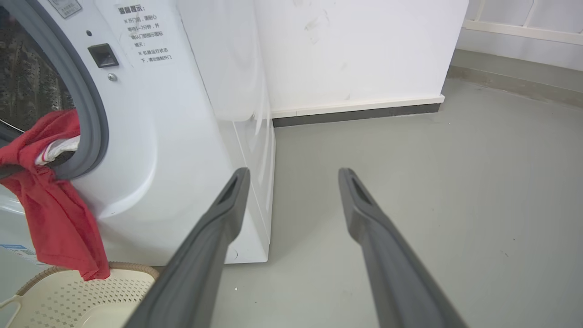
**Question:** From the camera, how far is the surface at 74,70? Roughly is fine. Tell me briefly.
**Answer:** The depth is 9 inches.

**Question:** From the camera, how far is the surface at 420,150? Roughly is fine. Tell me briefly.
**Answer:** The depth is 30 inches.

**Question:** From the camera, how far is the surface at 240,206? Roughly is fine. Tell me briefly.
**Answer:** The depth is 4 inches.

